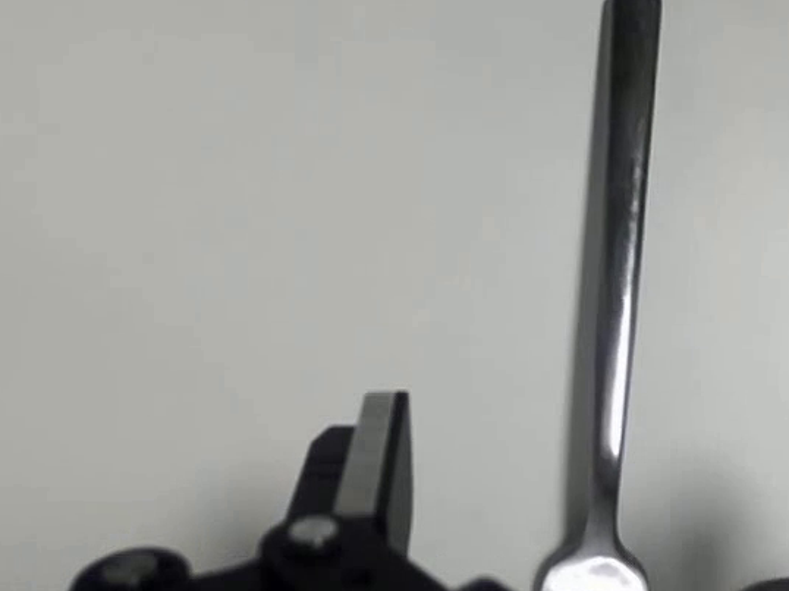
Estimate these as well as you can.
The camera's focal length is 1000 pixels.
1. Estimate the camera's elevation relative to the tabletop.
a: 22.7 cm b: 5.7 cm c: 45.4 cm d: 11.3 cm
a: 22.7 cm
